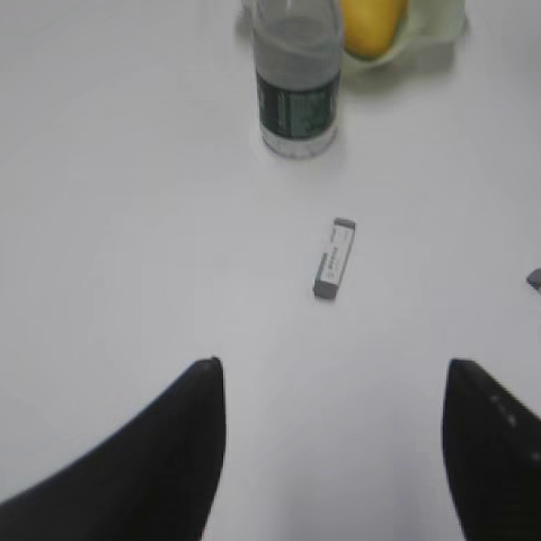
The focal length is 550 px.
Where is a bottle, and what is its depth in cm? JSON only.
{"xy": [296, 33], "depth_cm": 33.7}
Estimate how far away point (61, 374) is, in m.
0.335
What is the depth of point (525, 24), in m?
0.520
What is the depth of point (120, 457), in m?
0.080
